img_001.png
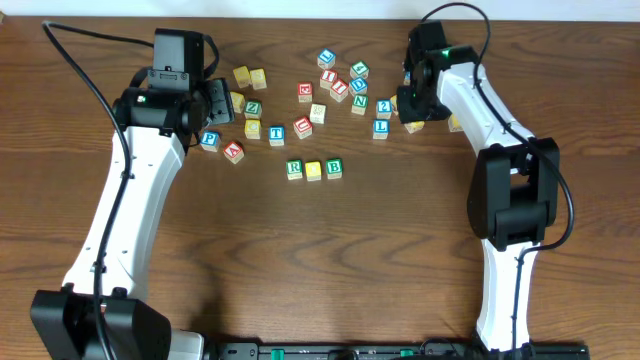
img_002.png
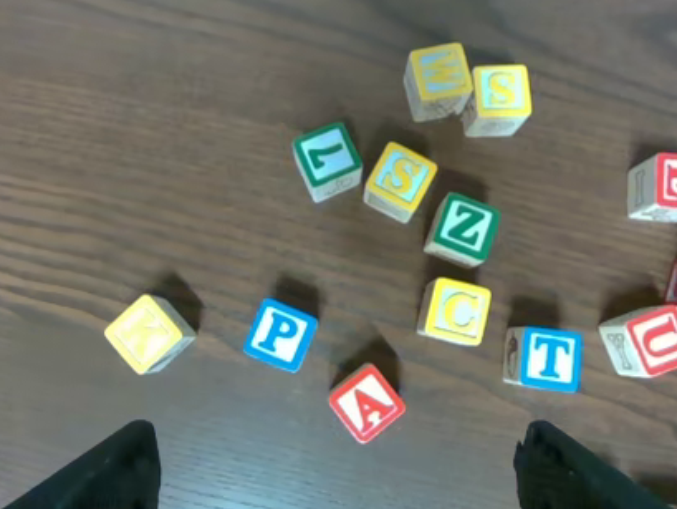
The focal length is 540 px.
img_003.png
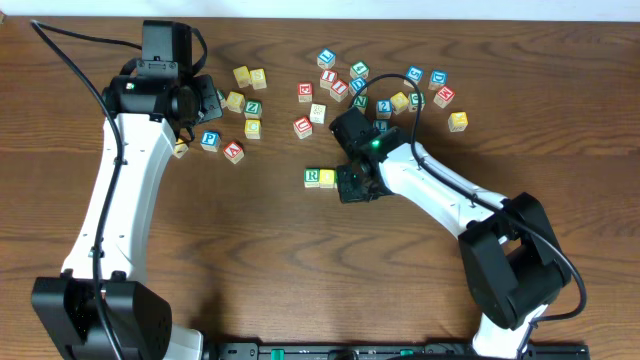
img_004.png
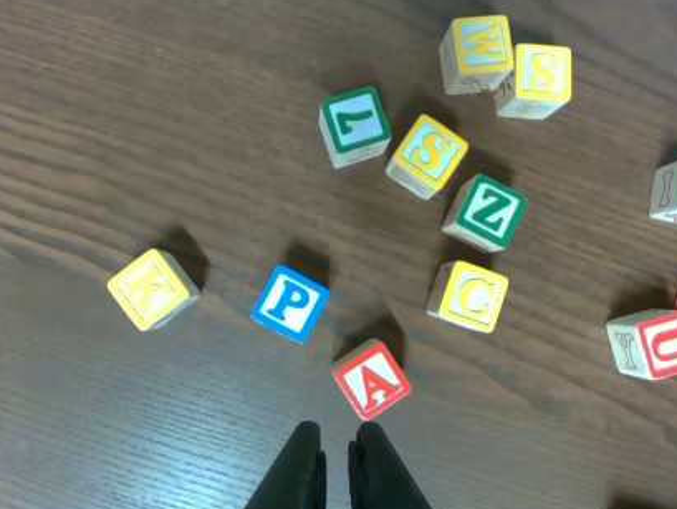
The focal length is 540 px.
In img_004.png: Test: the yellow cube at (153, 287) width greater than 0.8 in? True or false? True.
